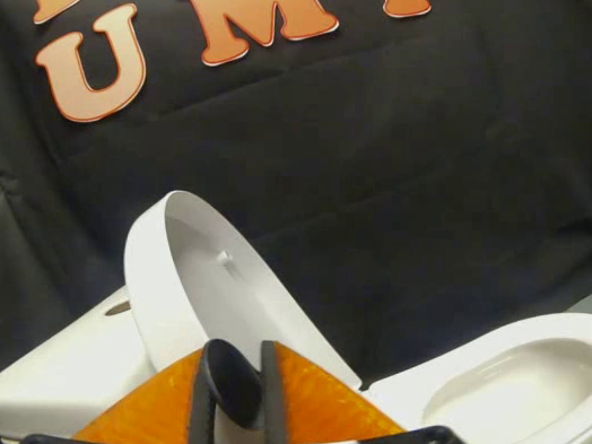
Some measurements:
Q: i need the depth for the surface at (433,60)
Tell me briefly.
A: It's about 90.2cm away.
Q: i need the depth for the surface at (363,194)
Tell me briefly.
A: It's about 90.7cm away.
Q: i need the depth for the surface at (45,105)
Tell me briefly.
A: It's about 81.9cm away.
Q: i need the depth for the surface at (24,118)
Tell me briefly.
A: It's about 82.9cm away.
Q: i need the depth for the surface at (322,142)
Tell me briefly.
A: It's about 88.0cm away.
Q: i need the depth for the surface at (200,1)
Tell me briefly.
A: It's about 79.6cm away.
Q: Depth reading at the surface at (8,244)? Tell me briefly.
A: About 81.0cm from the camera.
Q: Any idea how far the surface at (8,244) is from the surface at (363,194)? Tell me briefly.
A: Roughly 98.2cm.
